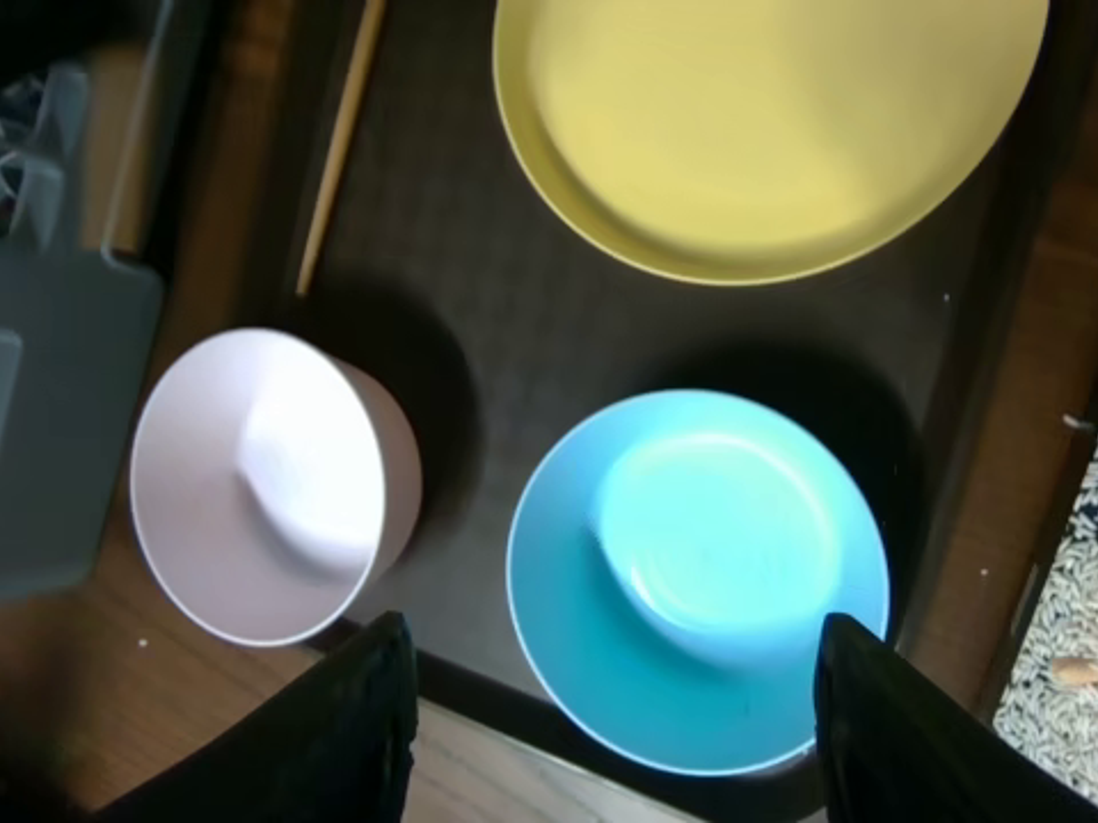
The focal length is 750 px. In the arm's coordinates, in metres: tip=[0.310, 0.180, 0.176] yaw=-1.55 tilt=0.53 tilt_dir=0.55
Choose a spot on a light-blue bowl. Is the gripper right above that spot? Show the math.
Light-blue bowl: pixel (696, 538)
Spot straight below the gripper: (750, 518)
Gap right in the image ≈ -0.019 m
Gap up in the image ≈ -0.008 m
Image right, in the arm's axes = (cos(yaw), sin(yaw)) = (cos(-1.55), sin(-1.55)) = (0.021, -1.000)
Image up, in the arm's axes = (-sin(yaw), cos(yaw)) = (1.000, 0.021)
Move = gap right · image right + gap up · image up = -0.019 · (0.021, -1.000) + (-0.008) · (1.000, 0.021) = (-0.008, 0.019) m
Target = tip + move = (0.310, 0.180) + (-0.008, 0.019) = (0.302, 0.199) m
Length of the move = √((-0.008)² + 0.019²) = 0.021 m
Lined up (within 0.02 m)? 0.021 ≥ 0.02, so no
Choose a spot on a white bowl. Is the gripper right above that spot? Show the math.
White bowl: pixel (275, 458)
Spot straight below the gripper: (750, 518)
Gap right in the image ≈ -0.208 m
Gap up in the image ≈ 0.017 m
Image right, in the arm's axes = (cos(yaw), sin(yaw)) = (cos(-1.55), sin(-1.55)) = (0.021, -1.000)
Image up, in the arm's axes = (-sin(yaw), cos(yaw)) = (1.000, 0.021)
Move = gap right · image right + gap up · image up = -0.208 · (0.021, -1.000) + 0.017 · (1.000, 0.021) = (0.013, 0.208) m
Target = tip + move = (0.310, 0.180) + (0.013, 0.208) = (0.323, 0.388) m
Length of the move = √(0.013² + 0.208²) = 0.208 m
Lined up (within 0.02 m)? 0.208 ≥ 0.02, so no
